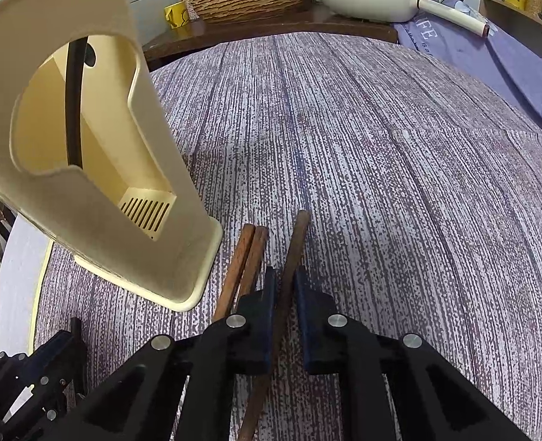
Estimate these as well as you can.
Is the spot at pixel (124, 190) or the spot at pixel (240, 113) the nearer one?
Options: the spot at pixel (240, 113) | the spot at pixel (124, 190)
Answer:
the spot at pixel (124, 190)
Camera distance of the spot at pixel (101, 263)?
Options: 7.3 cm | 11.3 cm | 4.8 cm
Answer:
7.3 cm
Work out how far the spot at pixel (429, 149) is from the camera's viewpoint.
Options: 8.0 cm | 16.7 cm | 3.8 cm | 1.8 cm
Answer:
16.7 cm
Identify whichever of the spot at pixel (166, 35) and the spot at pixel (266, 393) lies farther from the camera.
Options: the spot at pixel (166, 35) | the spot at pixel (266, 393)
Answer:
the spot at pixel (166, 35)
